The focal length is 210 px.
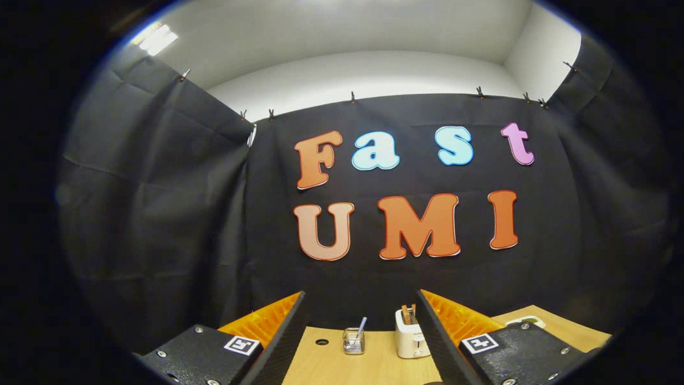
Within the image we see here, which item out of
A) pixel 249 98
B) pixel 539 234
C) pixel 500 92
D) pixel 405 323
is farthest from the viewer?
pixel 249 98

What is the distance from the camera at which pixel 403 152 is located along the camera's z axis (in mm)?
919

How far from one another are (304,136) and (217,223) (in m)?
0.68

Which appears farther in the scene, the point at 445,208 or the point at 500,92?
the point at 500,92

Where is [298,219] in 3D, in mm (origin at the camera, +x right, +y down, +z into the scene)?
(-199, 138, 947)

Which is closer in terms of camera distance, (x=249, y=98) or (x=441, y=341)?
(x=441, y=341)

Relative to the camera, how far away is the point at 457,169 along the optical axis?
2.732 ft

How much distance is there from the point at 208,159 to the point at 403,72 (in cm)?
152.2

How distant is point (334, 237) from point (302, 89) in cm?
132.5

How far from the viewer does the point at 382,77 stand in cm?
137.9

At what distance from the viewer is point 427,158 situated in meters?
0.88

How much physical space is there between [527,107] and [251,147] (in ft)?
5.78

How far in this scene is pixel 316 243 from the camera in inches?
35.16

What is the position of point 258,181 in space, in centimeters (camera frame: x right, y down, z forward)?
(-44.9, -7.4, 107.0)

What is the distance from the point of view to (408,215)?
2.702ft

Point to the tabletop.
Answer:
(345, 384)

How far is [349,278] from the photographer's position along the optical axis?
2.667 ft

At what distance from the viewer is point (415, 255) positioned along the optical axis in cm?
77.0
